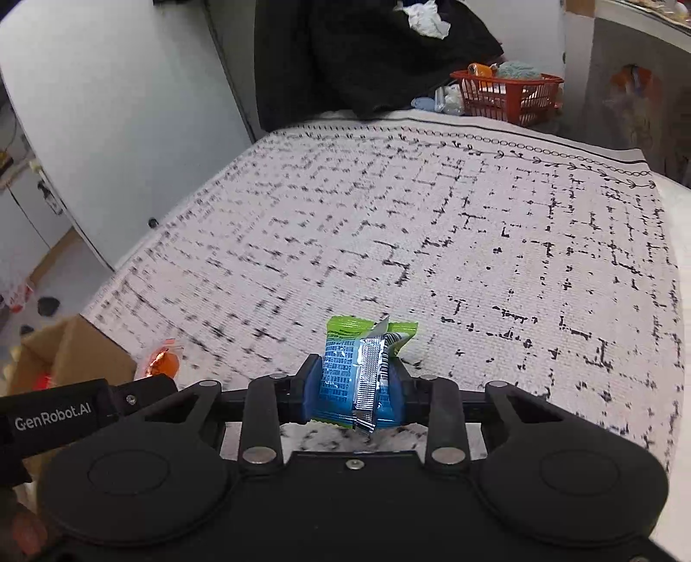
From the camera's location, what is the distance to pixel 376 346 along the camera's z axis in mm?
130

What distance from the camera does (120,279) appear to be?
0.352 meters

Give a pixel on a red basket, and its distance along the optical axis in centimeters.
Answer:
(510, 95), 35.9 centimeters

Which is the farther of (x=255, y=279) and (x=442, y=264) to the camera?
(x=255, y=279)

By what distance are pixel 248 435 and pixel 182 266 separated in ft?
1.094

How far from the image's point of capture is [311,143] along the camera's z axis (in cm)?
44.5

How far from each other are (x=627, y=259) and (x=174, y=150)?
149.8cm

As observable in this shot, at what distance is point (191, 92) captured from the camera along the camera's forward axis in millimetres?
1094

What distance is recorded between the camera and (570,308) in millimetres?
191

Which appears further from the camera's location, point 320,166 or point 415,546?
point 320,166

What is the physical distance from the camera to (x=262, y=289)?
0.930 ft

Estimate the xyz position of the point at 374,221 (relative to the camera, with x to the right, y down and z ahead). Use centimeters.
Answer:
(1.9, -6.0, 30.1)

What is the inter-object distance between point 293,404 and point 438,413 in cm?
4.3

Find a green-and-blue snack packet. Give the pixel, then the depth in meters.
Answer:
(361, 372), 0.124 meters

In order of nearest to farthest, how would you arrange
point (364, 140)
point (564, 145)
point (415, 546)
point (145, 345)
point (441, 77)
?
point (415, 546) → point (145, 345) → point (564, 145) → point (364, 140) → point (441, 77)

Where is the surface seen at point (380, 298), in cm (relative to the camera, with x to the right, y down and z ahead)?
(2.0, 1.0, 24.4)

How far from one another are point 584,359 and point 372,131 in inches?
15.63

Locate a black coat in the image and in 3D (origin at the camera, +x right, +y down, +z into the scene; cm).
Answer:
(367, 56), at (2.1, -36.2, 41.7)

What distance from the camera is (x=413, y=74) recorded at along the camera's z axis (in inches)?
18.14

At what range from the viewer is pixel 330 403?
120 mm
